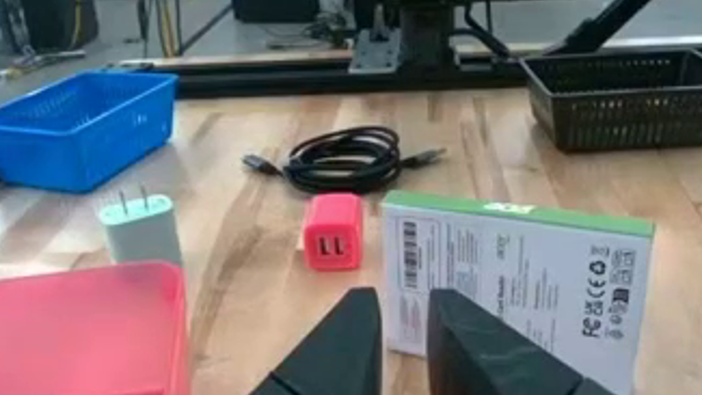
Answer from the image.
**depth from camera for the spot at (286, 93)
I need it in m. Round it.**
0.76

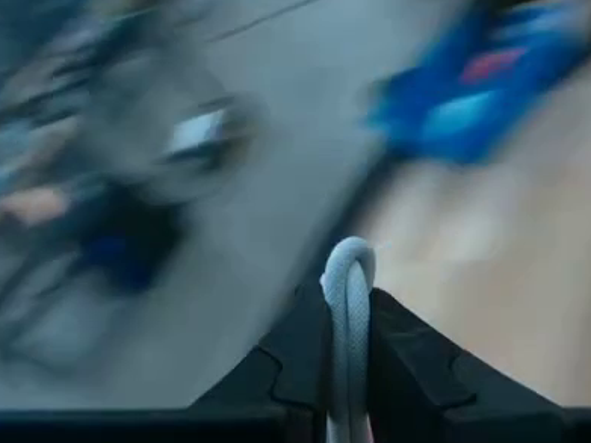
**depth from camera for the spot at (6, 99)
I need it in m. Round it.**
1.81

